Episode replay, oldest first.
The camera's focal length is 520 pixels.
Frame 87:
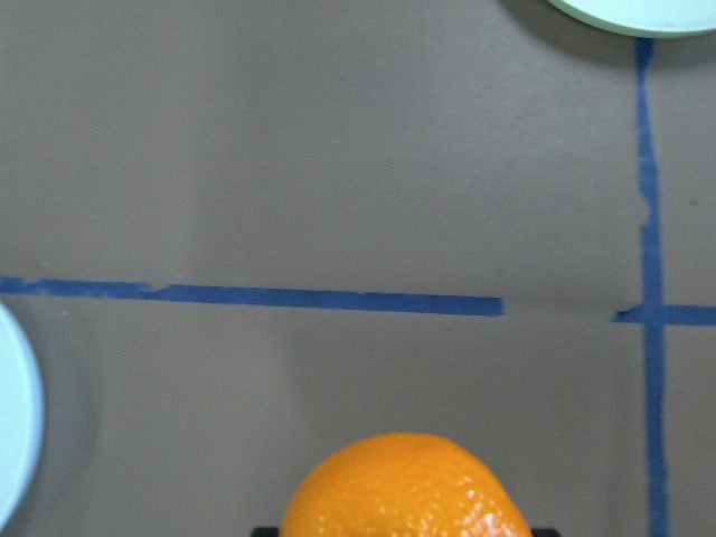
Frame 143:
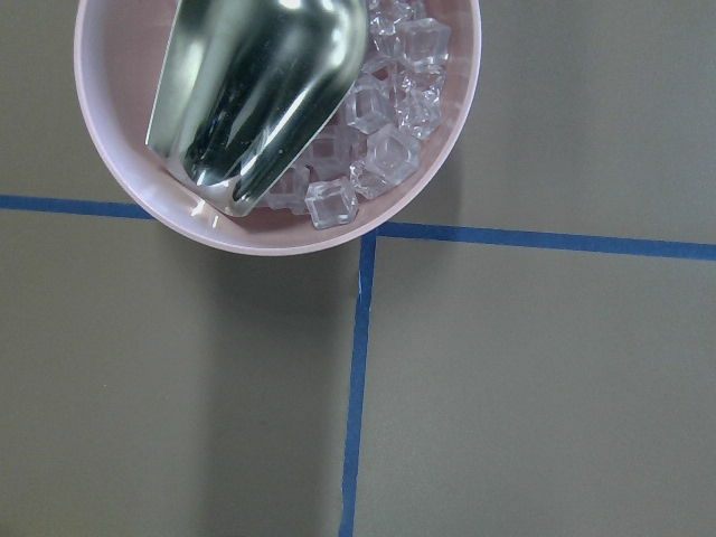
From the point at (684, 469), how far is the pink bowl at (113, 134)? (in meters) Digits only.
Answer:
0.399
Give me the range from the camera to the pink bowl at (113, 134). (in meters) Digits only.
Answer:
0.269
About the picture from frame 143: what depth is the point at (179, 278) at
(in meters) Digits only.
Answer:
0.360
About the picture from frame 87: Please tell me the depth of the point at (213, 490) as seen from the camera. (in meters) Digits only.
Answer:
0.278
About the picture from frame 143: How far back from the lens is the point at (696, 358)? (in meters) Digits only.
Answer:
0.330
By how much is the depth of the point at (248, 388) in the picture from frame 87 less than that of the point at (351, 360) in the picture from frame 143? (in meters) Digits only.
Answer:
0.069
